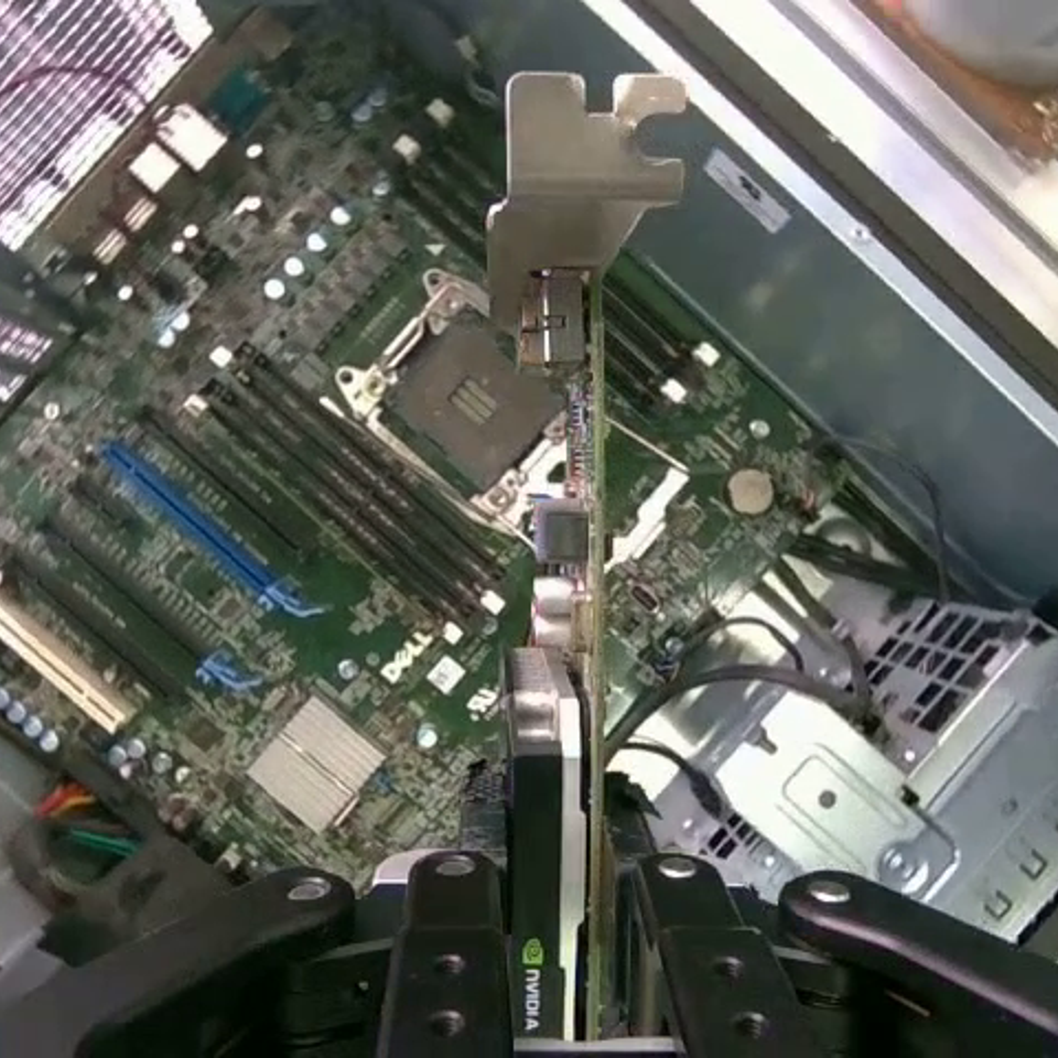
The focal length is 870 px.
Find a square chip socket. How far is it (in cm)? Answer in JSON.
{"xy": [448, 386], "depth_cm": 36.8}
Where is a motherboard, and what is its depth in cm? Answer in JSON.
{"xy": [247, 439], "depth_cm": 36.4}
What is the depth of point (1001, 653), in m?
0.307
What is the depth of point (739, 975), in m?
0.081
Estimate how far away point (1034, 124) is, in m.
0.394
